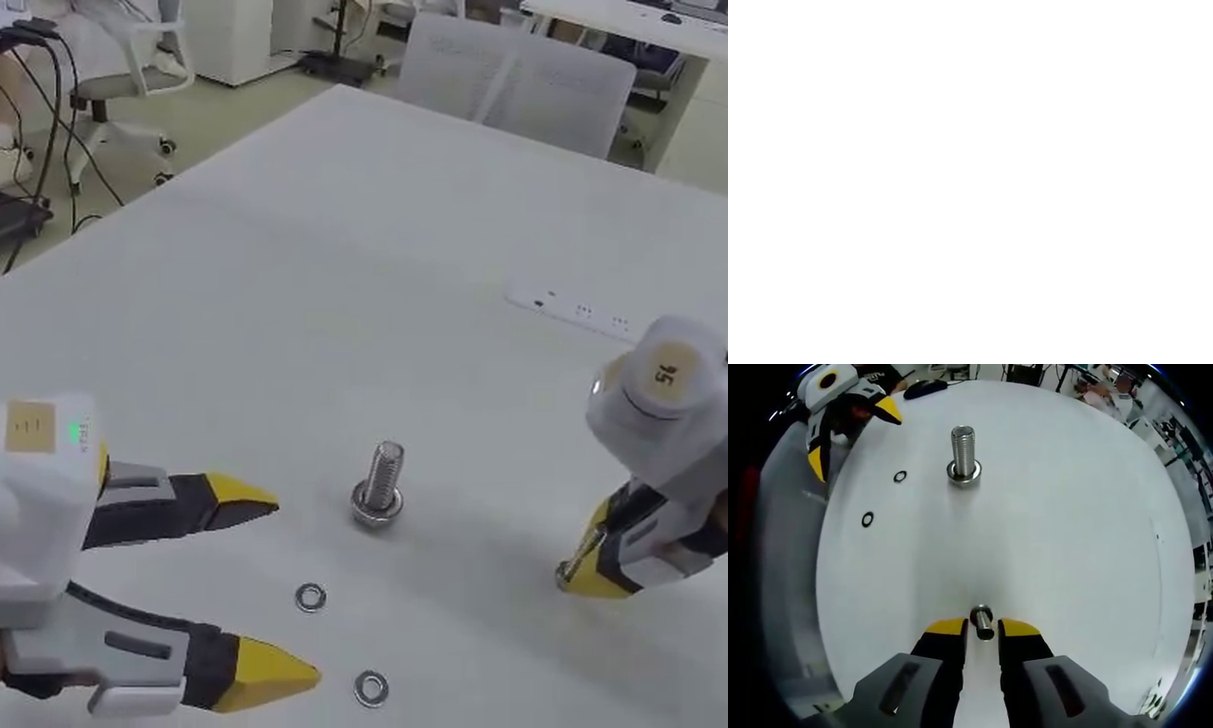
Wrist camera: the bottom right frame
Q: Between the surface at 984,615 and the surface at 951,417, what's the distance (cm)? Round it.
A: 29 centimetres
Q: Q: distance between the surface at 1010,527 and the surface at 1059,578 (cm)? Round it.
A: 7 centimetres
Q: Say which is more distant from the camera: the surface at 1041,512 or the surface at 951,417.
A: The surface at 951,417
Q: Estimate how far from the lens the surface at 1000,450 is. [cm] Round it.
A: 18 centimetres
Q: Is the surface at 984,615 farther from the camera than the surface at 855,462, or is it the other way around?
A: The surface at 855,462
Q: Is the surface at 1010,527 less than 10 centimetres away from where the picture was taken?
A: No
